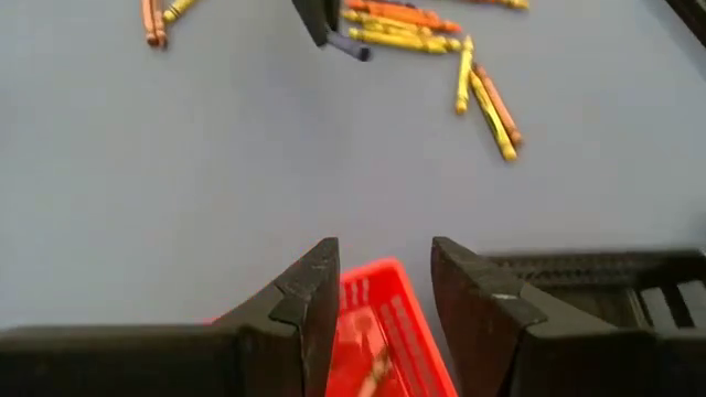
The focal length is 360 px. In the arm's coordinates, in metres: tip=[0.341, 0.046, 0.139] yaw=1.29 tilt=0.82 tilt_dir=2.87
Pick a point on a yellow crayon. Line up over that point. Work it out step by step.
Yellow crayon: at (505, 148)
Going straight down, the gripper lands at: (368, 320)
Error right in the picture ≈ 0.115 m
Error up in the picture ≈ 0.134 m
Picture right, in the arm's axes = (cos(yaw), sin(yaw)) = (cos(1.29), sin(1.29)) = (0.277, 0.961)
Picture up, in the arm's axes = (-sin(yaw), cos(yaw)) = (-0.961, 0.277)
Move = error right · picture right + error up · picture up = 0.115 · (0.277, 0.961) + 0.134 · (-0.961, 0.277) = (-0.097, 0.148) m
Target = tip + move = (0.341, 0.046) + (-0.097, 0.148) = (0.244, 0.194) m
Distance to move = √((-0.097)² + 0.148²) = 0.177 m
Lined up already (within 0.02 m)? 0.177 ≥ 0.02, so no
